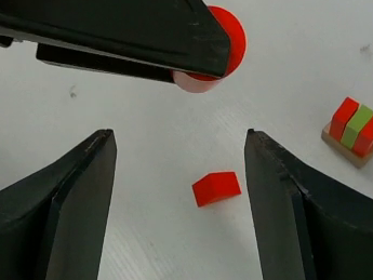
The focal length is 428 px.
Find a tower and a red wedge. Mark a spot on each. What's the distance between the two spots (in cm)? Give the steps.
Tower: at (355, 130), depth ≈ 37.0 cm
Red wedge: at (217, 188), depth ≈ 42.7 cm
Gap across the image ≈ 13.3 cm
Depth gap = 42.7 - 37.0 = 5.7 cm
Straight-line distance = √(gap across the image² + depth gap²) = √(13.3² + 5.7²) = 14.5 cm
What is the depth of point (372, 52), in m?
0.476
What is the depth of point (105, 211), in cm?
13.4
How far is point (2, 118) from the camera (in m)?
0.554
